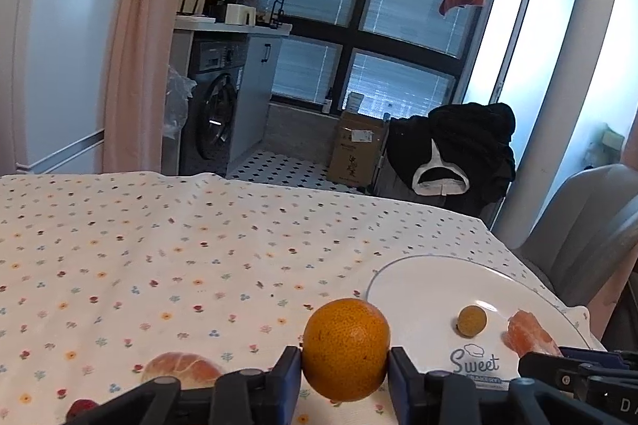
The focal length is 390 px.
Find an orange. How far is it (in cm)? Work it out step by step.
Position in the image: (346, 350)
Edge pixels: (346, 298), (346, 402)
Size in pixels = 402 - 298 = 104 px
Real size ≈ 4.1 cm
Distance from the camera = focal length × real size / size in pixels = 390 × 4.1 / 104 = 15.4 cm
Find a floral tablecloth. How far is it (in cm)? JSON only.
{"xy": [88, 254], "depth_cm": 28.9}
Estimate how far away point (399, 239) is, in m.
0.455
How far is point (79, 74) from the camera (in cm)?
74.1
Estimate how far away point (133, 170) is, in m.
1.074
